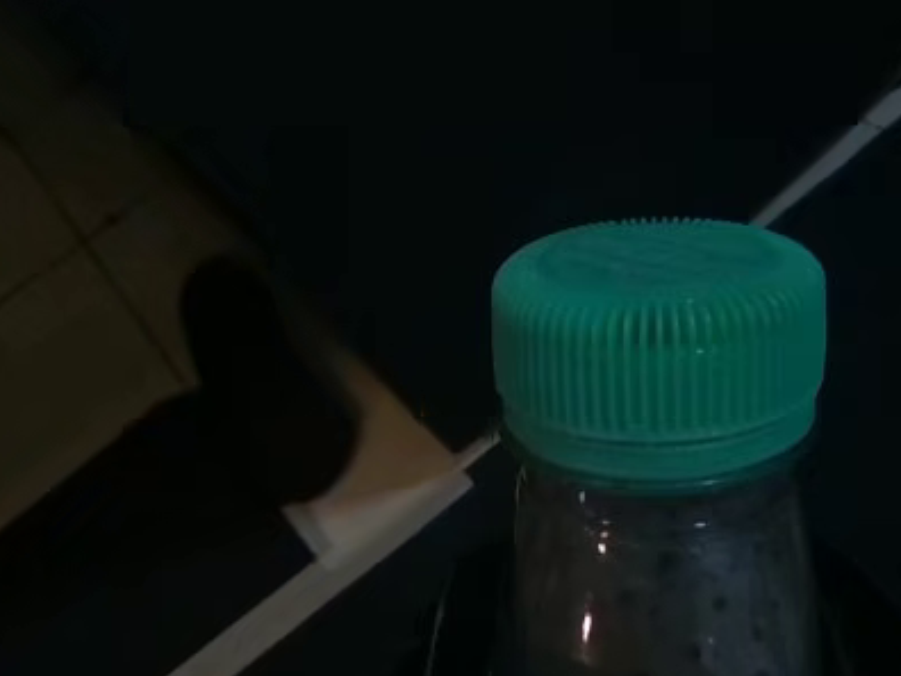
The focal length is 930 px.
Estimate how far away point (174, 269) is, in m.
0.78
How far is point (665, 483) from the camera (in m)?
0.07
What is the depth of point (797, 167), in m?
0.73
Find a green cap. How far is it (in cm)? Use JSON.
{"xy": [660, 347], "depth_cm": 6.8}
